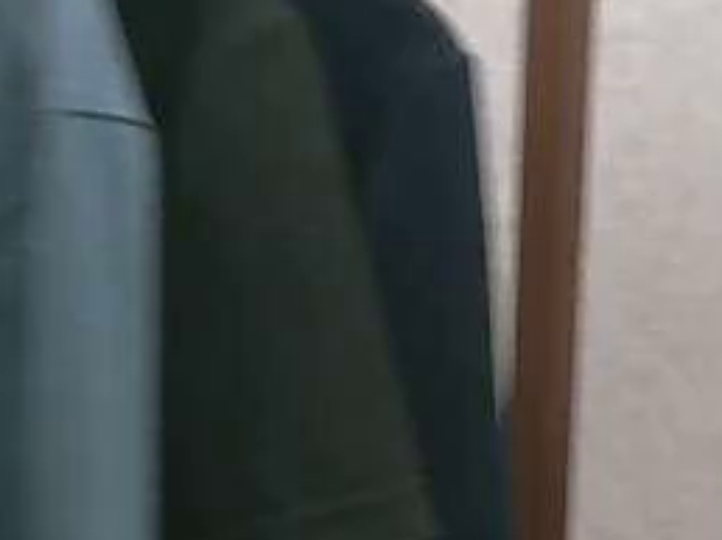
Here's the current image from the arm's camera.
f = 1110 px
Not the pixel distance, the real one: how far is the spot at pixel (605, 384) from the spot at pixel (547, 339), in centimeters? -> 83.2
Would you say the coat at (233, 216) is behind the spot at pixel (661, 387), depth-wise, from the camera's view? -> No.
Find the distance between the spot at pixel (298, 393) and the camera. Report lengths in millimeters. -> 299
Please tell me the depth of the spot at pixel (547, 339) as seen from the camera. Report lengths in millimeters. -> 752
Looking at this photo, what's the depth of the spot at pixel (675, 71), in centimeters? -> 149.8
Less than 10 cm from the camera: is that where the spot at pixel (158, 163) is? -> No.
